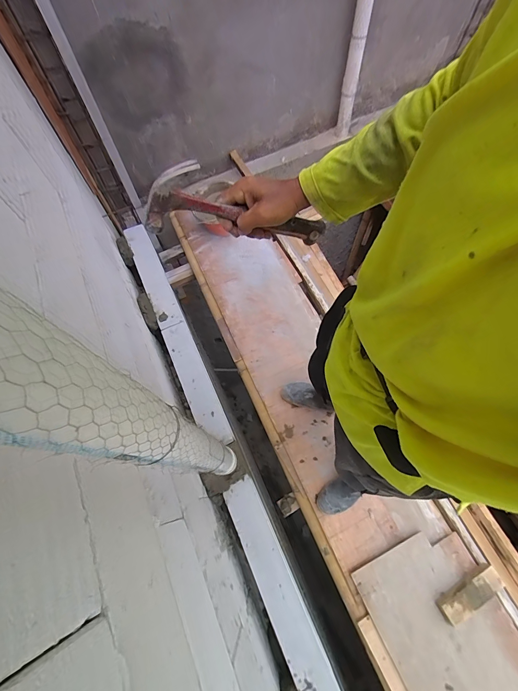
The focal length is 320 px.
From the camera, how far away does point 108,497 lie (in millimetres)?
435

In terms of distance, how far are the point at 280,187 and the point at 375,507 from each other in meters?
1.130

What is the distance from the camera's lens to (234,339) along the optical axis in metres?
1.380

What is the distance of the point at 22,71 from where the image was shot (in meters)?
1.133

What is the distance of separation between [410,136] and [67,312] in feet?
2.306

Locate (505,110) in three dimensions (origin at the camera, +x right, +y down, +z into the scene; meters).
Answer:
(0.116, -0.111, 0.150)

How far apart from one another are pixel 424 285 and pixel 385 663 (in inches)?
50.63

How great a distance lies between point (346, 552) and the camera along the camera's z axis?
3.572ft

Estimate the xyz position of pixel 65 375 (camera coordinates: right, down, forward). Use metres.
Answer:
(-0.107, 0.016, 0.176)

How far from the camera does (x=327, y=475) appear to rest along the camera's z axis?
3.842ft

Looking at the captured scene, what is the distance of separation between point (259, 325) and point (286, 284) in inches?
9.54

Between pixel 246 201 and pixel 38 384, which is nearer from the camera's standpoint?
pixel 38 384

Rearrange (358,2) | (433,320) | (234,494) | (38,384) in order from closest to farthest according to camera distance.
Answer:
(38,384), (433,320), (234,494), (358,2)

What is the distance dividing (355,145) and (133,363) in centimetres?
88.2

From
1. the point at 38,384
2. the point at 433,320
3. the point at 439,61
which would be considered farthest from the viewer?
the point at 439,61

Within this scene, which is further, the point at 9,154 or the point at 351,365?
the point at 9,154

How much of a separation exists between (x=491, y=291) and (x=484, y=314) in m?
0.013

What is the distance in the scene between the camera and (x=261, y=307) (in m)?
1.446

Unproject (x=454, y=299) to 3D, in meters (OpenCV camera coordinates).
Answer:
(0.118, -0.028, 0.193)

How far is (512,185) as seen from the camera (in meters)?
0.147

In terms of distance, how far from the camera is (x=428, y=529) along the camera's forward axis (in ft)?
3.622

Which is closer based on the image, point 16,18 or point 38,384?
point 38,384

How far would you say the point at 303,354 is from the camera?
1.363 m
